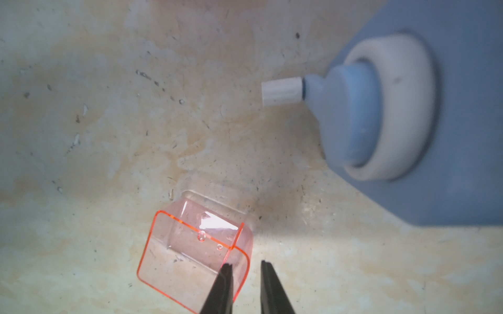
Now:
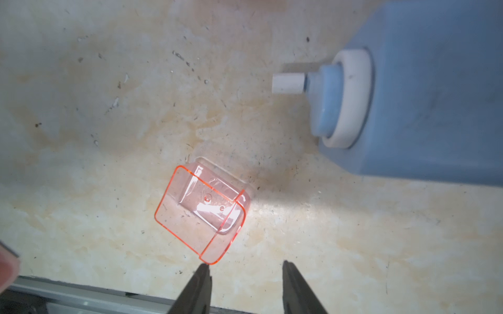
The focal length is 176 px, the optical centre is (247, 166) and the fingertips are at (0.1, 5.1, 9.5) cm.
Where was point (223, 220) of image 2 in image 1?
[223, 259]
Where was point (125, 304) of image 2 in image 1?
out of view
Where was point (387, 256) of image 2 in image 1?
[422, 276]
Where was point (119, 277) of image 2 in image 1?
out of view
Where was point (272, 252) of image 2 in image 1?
[286, 289]
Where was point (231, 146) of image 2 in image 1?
[221, 174]
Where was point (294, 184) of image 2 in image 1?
[302, 208]
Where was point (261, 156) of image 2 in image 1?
[258, 180]
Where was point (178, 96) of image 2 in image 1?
[150, 123]
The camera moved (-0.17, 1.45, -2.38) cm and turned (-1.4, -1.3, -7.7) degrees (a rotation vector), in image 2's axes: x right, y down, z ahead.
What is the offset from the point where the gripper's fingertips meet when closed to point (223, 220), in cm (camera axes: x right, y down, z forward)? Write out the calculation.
In image 1: (223, 259)
Lens distortion: small
Corrected for the turn = (223, 259) rotated by (1.4, 1.3, 7.7) degrees = (216, 250)
Disparity in y = 250 - 220 = 30 px
Pixels from centre = 250 - 166 = 84 px
Depth = (focal length * move down - pixels from centre * move ahead) / disparity = (176 * 1.45 - 84 * (-2.38)) / 30 = (255.2 - (-199.92)) / 30 = 455.12 / 30 = 15.2 cm
Right of the camera ~ -2.1 cm
Down from the camera ~ 4.3 cm
From the fingertips = (right, down, depth) - fingertips = (-2.1, 4.3, 15.2) - (0.1, 5.1, 9.5) = (-2.2, -0.8, 5.7) cm
Between the fingers? no
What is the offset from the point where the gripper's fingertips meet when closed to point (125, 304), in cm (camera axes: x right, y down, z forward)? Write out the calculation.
In image 1: out of view, so can't triangulate
Depth ~ 19.9 cm
Right of the camera ~ -13.8 cm
Down from the camera ~ 14.5 cm
From the fingertips = (right, down, depth) - fingertips = (-13.8, 14.5, 19.9) - (0.1, 5.1, 9.5) = (-13.9, 9.4, 10.4) cm
Between the fingers? no
